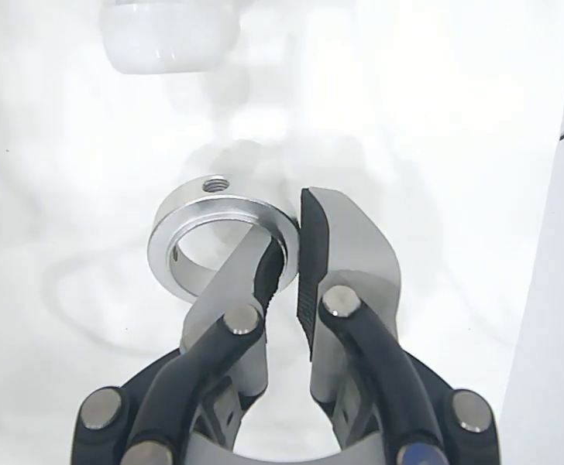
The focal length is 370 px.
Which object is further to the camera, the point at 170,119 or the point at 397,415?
the point at 170,119

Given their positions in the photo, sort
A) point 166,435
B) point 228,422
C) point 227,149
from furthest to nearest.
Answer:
point 227,149
point 228,422
point 166,435

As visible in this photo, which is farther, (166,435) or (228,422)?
(228,422)

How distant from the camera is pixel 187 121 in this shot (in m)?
0.133

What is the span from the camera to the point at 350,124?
128mm

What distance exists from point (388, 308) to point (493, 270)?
8.8 cm

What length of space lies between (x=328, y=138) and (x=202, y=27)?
0.062 metres

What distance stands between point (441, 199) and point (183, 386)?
0.360 feet

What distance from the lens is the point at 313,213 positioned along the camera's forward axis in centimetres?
11.4

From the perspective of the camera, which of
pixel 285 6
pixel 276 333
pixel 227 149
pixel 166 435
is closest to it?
pixel 166 435

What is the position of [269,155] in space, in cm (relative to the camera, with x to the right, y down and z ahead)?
(-0.5, -2.7, 13.6)

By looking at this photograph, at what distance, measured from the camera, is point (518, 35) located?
0.108 m

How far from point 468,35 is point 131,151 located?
4.90 inches

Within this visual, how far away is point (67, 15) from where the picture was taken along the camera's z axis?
0.119 metres

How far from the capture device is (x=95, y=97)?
0.433 ft

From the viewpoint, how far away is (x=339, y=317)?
0.083 m

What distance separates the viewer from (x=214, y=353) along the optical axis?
81 mm

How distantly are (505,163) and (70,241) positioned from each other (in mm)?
178

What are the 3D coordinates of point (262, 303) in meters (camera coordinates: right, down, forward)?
(-0.005, 0.020, 0.103)

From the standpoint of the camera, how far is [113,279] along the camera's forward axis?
0.175 metres

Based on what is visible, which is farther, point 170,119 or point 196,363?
point 170,119

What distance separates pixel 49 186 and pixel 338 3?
13.0 centimetres

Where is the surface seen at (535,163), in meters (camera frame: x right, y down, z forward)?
(0.092, -0.024, 0.128)
